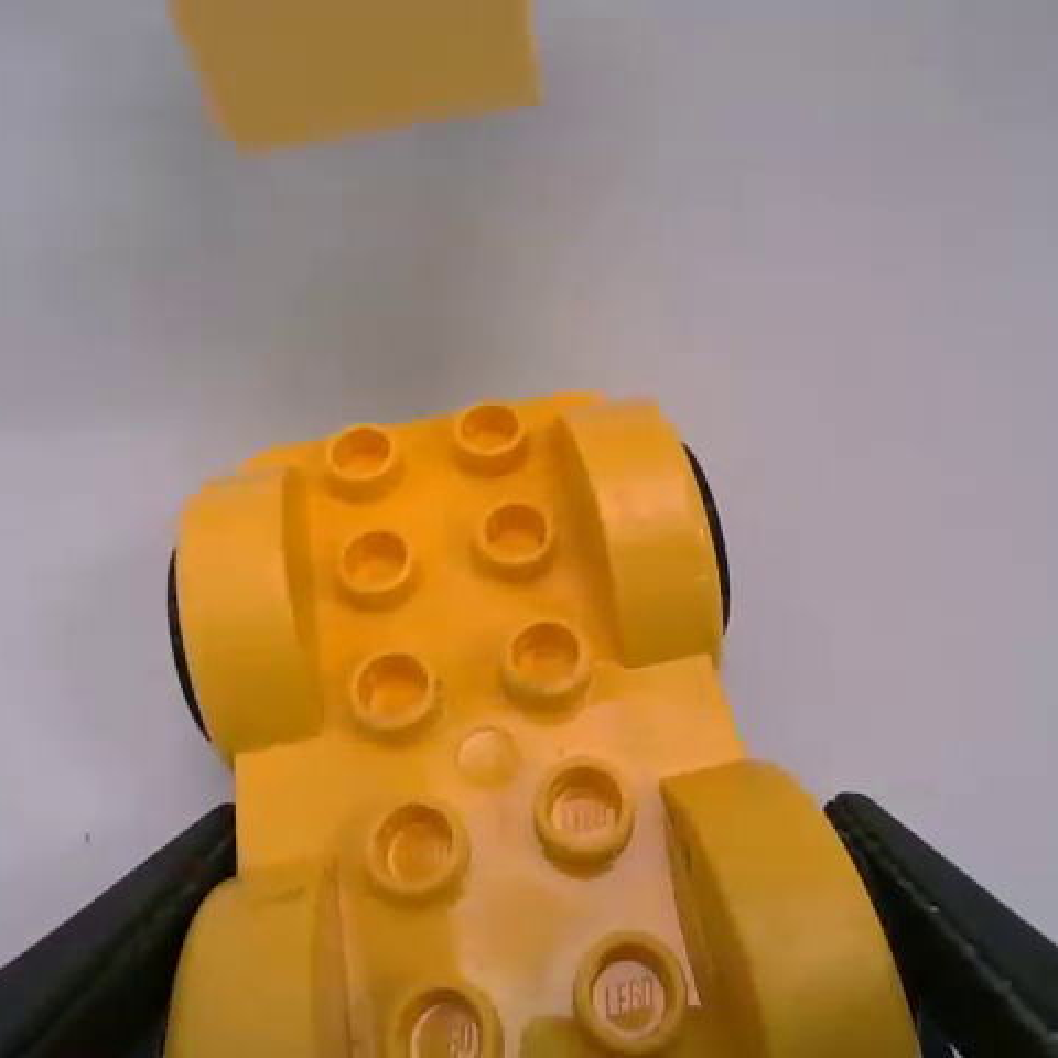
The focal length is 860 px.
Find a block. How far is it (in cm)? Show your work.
Location: (366, 62)
Opposite edges: (199, 74), (541, 74)
Apparent size = 541 - 199 = 342 px
Physical size ≈ 3.3 cm
Depth = focal length · physical size / apparent size = 860 · 3.3 / 342 = 8.3 cm
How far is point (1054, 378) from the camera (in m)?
0.145
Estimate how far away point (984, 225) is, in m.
0.169
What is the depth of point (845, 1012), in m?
0.063
